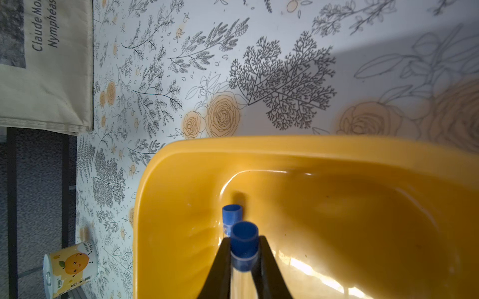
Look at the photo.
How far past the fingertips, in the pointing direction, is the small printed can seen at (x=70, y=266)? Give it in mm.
118 mm
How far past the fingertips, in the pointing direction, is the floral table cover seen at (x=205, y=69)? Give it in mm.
114 mm
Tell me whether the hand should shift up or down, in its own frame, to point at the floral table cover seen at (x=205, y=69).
Up
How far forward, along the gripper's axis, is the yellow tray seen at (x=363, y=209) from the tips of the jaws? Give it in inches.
0.2 in
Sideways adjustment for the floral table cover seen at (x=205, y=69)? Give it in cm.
3.6 cm to the left
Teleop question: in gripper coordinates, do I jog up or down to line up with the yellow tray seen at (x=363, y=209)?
Up
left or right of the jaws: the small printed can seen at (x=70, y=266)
Left
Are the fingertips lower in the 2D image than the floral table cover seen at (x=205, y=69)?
Yes
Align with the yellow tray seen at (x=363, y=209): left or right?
Right
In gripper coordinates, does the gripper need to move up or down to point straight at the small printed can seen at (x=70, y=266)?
Down
